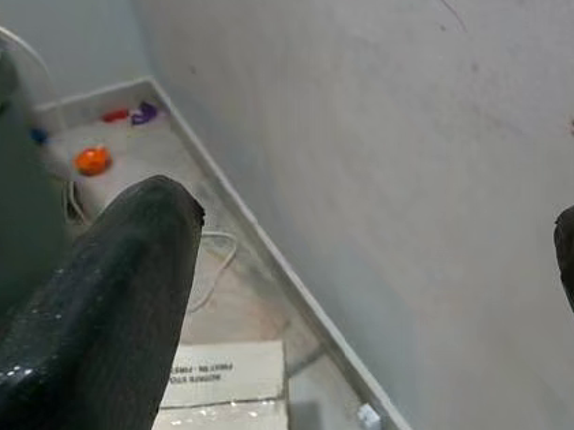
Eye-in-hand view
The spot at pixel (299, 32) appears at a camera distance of 63.8 centimetres.
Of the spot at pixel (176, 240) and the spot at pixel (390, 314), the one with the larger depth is the spot at pixel (390, 314).
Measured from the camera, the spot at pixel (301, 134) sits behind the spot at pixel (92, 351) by 69.0 centimetres.
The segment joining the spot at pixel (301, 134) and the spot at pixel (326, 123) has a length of 9.3 centimetres.
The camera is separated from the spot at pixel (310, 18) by 60.2 centimetres.
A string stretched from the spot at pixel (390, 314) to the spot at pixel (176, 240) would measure 65.6 centimetres.
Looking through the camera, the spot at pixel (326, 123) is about 66.5 centimetres away.
